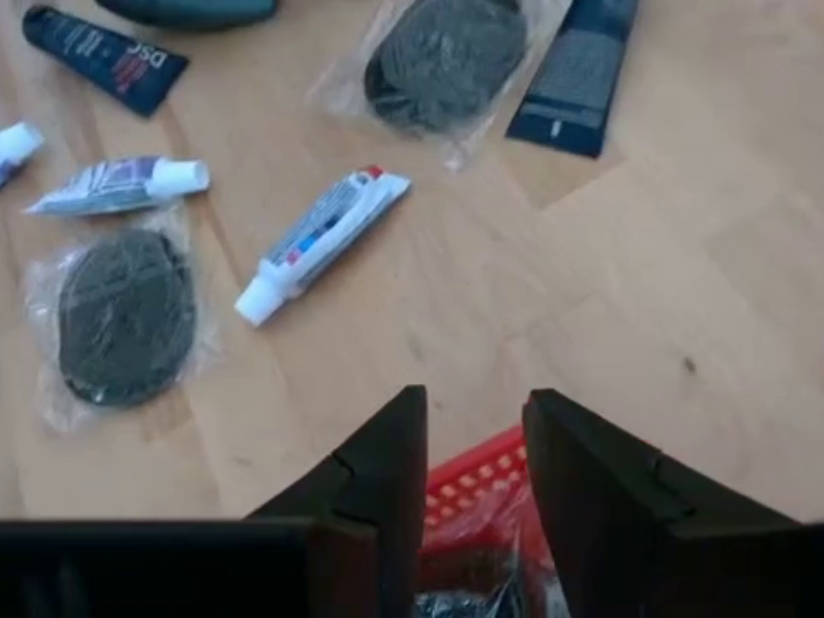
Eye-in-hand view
What's the remaining forward stroke to the white tube @ (366, 194)? Answer: 0.172 m
left or right of the gripper, the white tube @ (366, 194)? Answer: left
